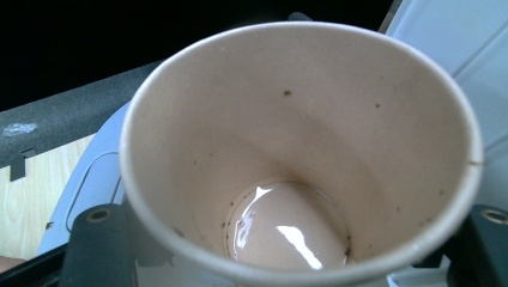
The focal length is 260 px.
Query: What is the depth value of the point at (57, 242)? Give it in mm. Just the number.
Result: 105
Query: what is distance between the point at (80, 150) and the point at (57, 242)
Give it in mm. Just the number.
Result: 407
Query: How far is the point at (82, 148) from where the picture was taken? Give it in mm. Just the number.
Result: 450
Query: Work out how far the point at (135, 72) is from the camera's viewpoint. Give it in mm. Just the number.
Result: 1568
